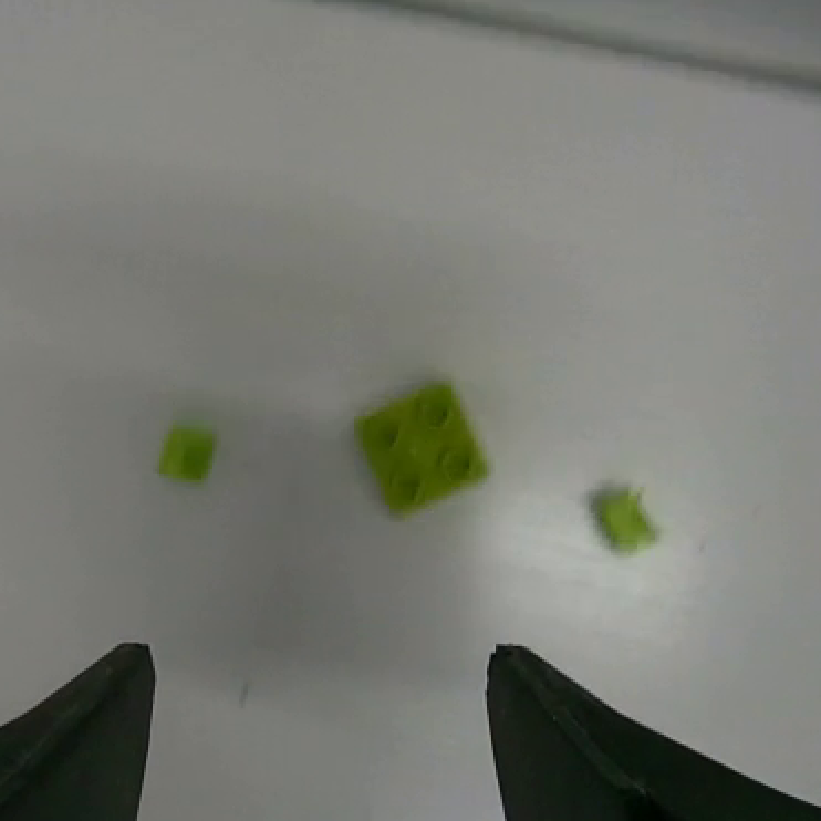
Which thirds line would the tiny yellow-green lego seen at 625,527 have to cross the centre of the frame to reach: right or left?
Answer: Left.
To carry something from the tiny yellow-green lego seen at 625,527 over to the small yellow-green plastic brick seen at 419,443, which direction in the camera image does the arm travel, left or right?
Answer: Left.
